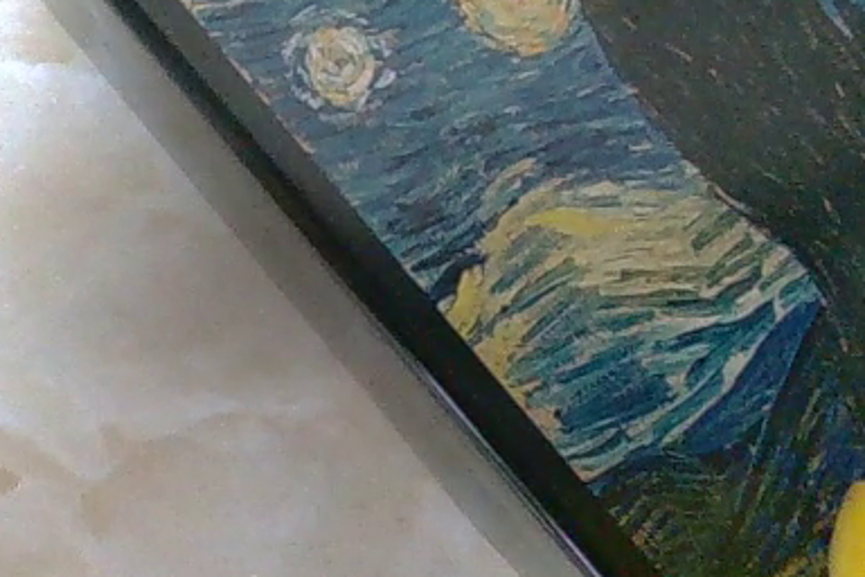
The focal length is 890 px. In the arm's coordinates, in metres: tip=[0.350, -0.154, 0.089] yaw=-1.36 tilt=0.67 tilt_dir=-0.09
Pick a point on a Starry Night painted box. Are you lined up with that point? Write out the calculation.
Starry Night painted box: at (649, 107)
Where the gripper would land if it went straight down: (300, 454)
Error right in the picture ≈ 0.032 m
Error up in the picture ≈ 0.048 m
Picture right, in the arm's axes = (cos(yaw), sin(yaw)) = (cos(-1.36), sin(-1.36)) = (0.209, -0.978)
Picture up, in the arm's axes = (-sin(yaw), cos(yaw)) = (0.978, 0.209)
Move = error right × picture right + error up × picture up = 0.032 × (0.209, -0.978) + 0.048 × (0.978, 0.209) = (0.054, -0.021) m
New position = tip + move = (0.350, -0.154) + (0.054, -0.021) = (0.404, -0.175) m
Distance to move = √(0.054² + (-0.021)²) = 0.058 m
Lined up (within 0.02 m)? 0.058 ≥ 0.02, so no
